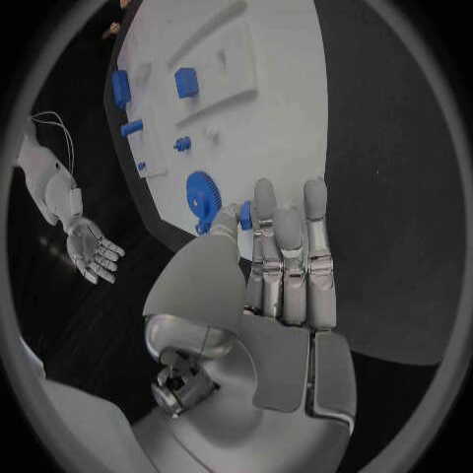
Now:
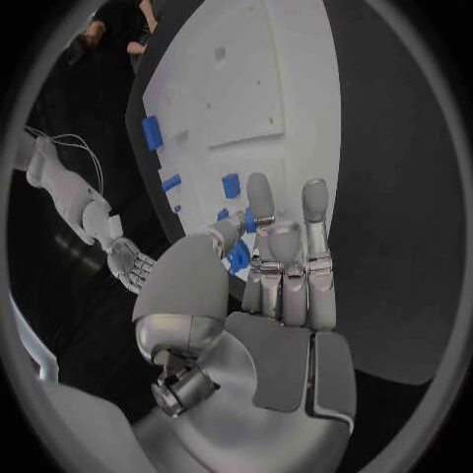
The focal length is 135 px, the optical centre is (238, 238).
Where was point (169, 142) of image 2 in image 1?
[135, 87]
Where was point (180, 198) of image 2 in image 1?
[145, 153]
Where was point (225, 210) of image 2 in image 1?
[186, 138]
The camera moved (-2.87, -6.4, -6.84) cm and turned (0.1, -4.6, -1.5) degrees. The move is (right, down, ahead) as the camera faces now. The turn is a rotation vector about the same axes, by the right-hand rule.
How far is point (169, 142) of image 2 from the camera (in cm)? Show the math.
Match in image 1: (135, 87)
Lens distortion: too large to triangulate
Estimated depth ≈ 22.9 cm
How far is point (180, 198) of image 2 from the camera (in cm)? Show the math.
Match in image 1: (145, 153)
Lens distortion: too large to triangulate
Estimated depth ≈ 28.6 cm
